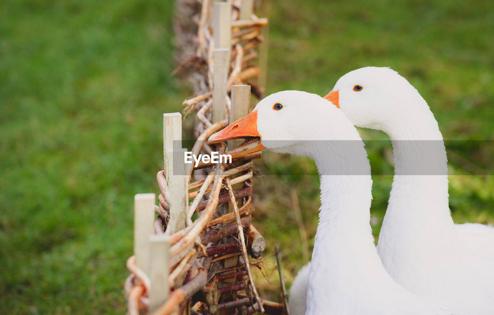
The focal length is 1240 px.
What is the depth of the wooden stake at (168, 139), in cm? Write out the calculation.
Edge pixels: (167, 113), (167, 181)
Actual size ≈ 8.6 cm
Size in the image = 181 - 113 = 68 px
Depth = focal length * actual size / size in the image = 1240 * 8.6 / 68 = 156.8 cm
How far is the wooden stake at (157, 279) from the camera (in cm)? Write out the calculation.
Edge pixels: (154, 234), (153, 313)
Actual size ≈ 9.2 cm
Size in the image = sqrt((154 - 153)^2 + (313 - 234)^2) = 79 px
Depth = focal length * actual size / size in the image = 1240 * 9.2 / 79 = 144.4 cm
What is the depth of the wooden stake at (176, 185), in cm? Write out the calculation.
Edge pixels: (178, 148), (177, 231)
Actual size ≈ 10.1 cm
Size in the image = sqrt((178 - 177)^2 + (231 - 148)^2) = 83 px
Depth = focal length * actual size / size in the image = 1240 * 10.1 / 83 = 150.9 cm
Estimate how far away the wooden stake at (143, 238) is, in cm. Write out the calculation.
Edge pixels: (146, 193), (145, 272)
Actual size ≈ 9.4 cm
Size in the image = sqrt((146 - 145)^2 + (272 - 193)^2) = 79 px
Depth = focal length * actual size / size in the image = 1240 * 9.4 / 79 = 147.5 cm
